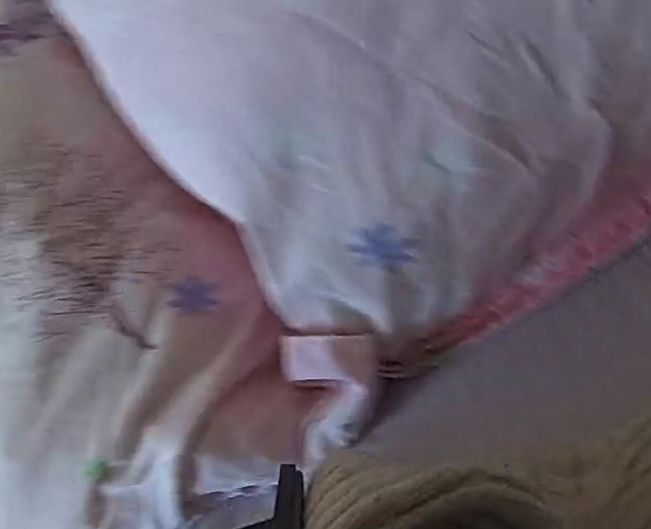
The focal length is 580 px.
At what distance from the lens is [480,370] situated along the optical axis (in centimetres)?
24.5

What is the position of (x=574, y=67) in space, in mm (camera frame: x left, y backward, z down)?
(-80, -168, -66)

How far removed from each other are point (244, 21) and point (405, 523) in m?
0.17

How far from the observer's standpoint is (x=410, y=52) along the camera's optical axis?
0.589 ft

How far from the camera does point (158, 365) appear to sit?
12.11 inches

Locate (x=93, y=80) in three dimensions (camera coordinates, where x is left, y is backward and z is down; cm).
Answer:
(13.1, -30.1, -10.9)

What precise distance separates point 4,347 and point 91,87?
0.17 metres

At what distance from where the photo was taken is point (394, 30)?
0.580 feet

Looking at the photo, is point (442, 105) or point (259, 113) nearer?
point (442, 105)

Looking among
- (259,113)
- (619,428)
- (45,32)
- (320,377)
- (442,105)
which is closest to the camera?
(619,428)

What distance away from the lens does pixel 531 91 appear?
0.18 metres

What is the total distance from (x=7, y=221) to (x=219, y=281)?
5.19 inches

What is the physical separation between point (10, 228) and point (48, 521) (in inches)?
8.79

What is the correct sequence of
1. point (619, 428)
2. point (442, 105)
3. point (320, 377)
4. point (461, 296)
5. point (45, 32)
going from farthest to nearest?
1. point (45, 32)
2. point (320, 377)
3. point (461, 296)
4. point (442, 105)
5. point (619, 428)

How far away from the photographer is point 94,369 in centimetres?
31.6

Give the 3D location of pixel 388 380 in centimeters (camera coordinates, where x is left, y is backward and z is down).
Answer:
(-3.3, -29.8, 6.0)

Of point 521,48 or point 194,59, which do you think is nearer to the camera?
point 521,48

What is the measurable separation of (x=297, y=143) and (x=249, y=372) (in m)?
0.15

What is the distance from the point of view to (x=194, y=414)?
30.3 centimetres

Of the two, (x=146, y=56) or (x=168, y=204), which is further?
(x=168, y=204)

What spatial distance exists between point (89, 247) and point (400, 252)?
0.17m

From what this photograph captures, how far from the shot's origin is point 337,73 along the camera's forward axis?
0.627 feet

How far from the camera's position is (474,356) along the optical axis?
254 mm
